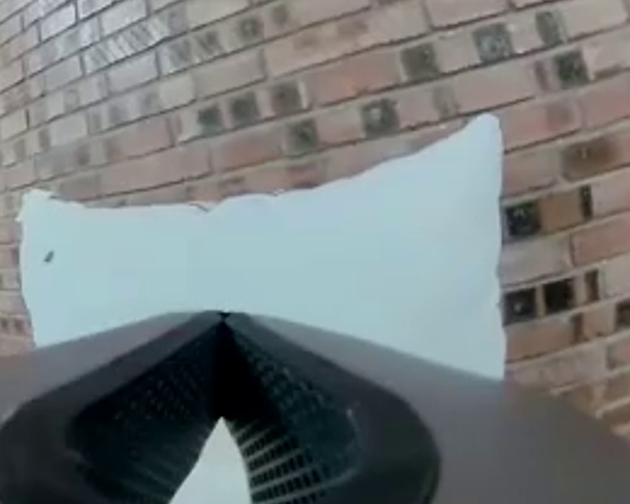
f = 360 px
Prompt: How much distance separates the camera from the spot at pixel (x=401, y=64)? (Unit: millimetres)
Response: Its depth is about 462 mm.

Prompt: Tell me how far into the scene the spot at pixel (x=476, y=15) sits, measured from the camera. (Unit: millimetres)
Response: Depth: 426 mm.

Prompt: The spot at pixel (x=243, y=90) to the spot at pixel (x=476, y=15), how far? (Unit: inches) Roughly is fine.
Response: Close to 14 in.

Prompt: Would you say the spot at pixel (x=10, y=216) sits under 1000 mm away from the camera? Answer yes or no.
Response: Yes.

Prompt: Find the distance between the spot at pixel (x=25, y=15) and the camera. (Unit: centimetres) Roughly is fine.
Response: Looks like 53 cm.

